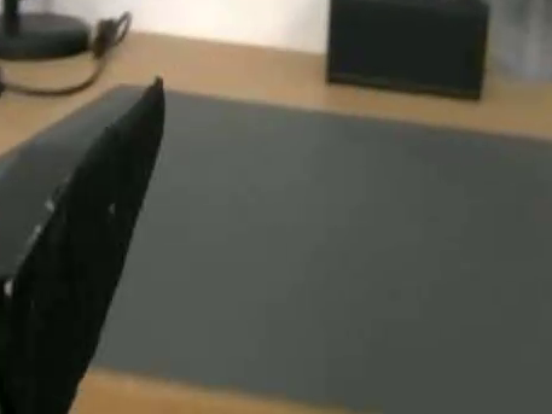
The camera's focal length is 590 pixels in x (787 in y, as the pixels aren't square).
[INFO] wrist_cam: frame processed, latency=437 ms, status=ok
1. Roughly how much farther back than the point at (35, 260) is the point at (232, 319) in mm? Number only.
257
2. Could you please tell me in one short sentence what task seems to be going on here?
No clear task is under way, as nothing is being held or handled.
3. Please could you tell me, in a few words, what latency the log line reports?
437 ms
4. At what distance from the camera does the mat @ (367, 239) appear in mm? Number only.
414
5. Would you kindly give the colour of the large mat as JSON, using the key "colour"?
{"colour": "dark grey"}
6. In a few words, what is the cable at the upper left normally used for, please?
Carrying power or signals
